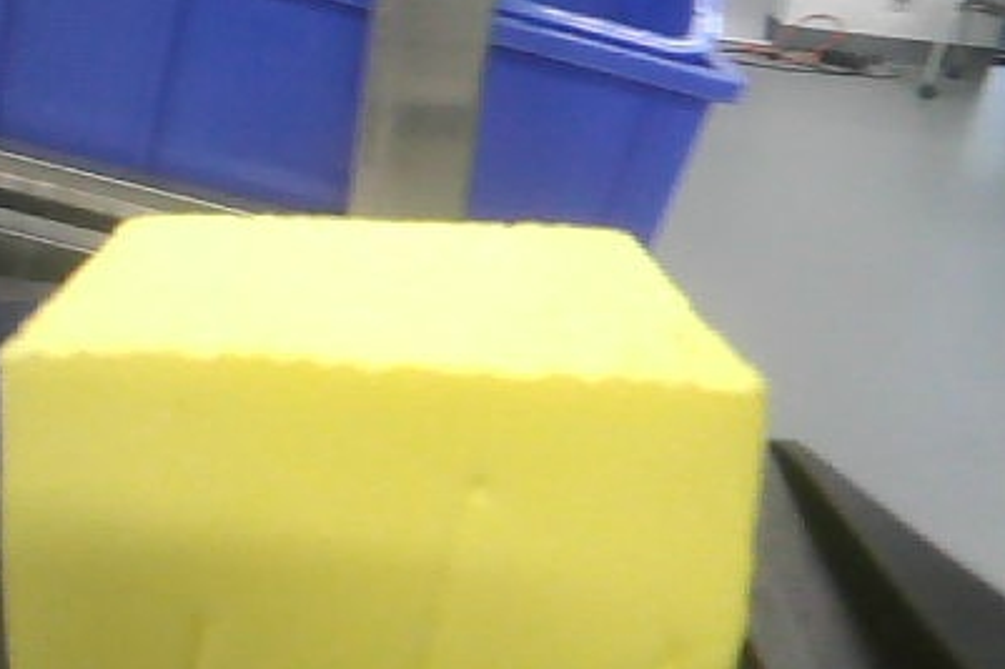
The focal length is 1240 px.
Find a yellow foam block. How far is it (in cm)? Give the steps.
Location: (372, 534)
Edge pixels: (1, 524), (755, 524)
Size in pixels = 755 - 1 = 754 px
Physical size ≈ 4.9 cm
Distance = focal length · physical size / size in pixels = 1240 · 4.9 / 754 = 8.1 cm
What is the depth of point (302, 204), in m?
0.735
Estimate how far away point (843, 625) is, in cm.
8.8
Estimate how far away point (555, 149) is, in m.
0.726
